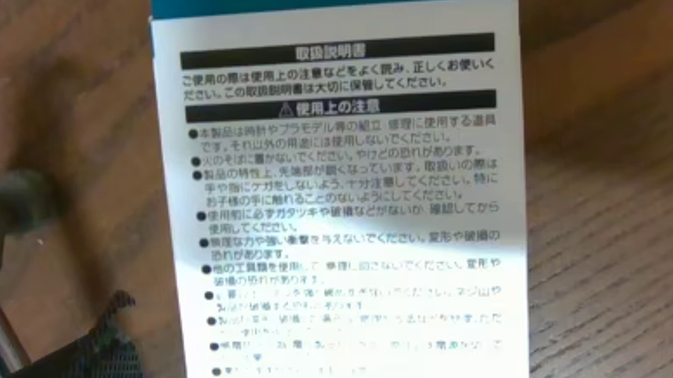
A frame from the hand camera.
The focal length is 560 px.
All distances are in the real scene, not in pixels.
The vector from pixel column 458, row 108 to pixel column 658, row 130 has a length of 2 in.
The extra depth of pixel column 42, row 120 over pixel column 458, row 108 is 2 in.
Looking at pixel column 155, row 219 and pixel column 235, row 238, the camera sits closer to pixel column 235, row 238.
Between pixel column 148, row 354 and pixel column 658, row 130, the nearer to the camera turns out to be pixel column 658, row 130.
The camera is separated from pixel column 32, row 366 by 3 in.
